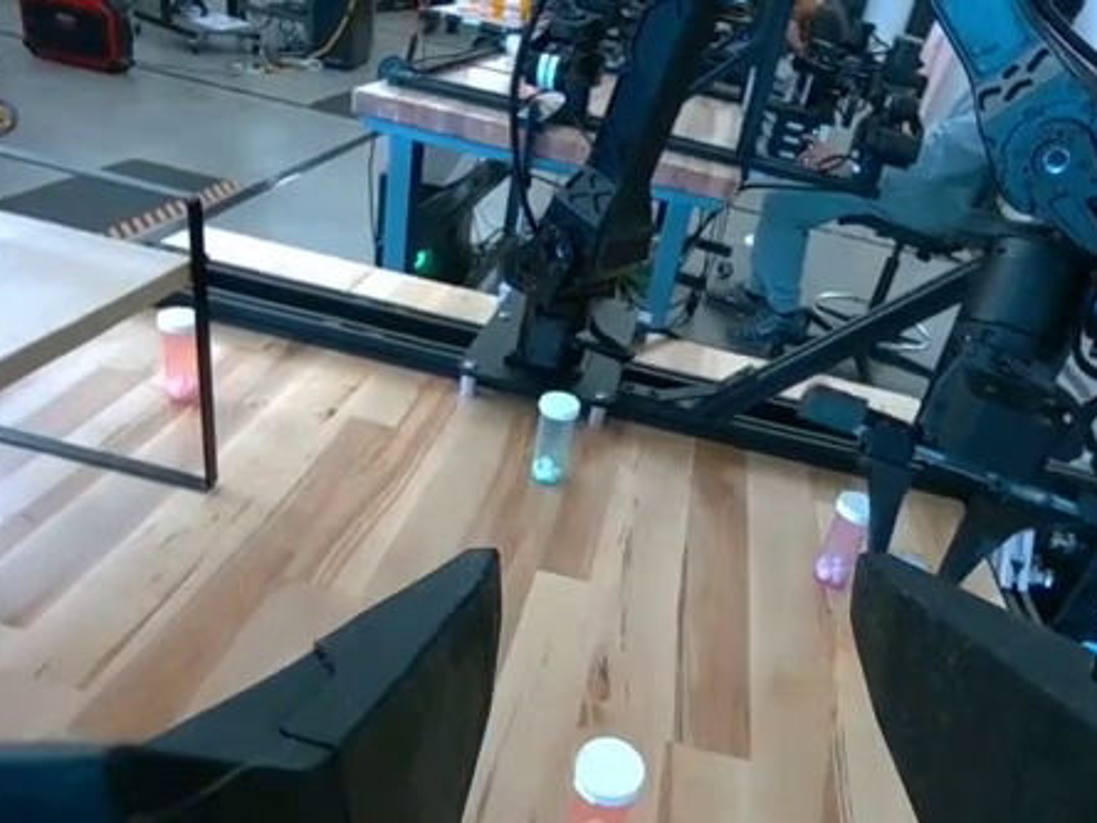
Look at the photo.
- Which way does the cap near 606,774 slide in the picture if it's pulled away from the pink bottle near 848,530, left or right?
= left
- Which side of the cap near 606,774, left or right, should a spoon go if it must sit between the cap near 606,774 and the pink bottle near 848,530 in the picture?
= right
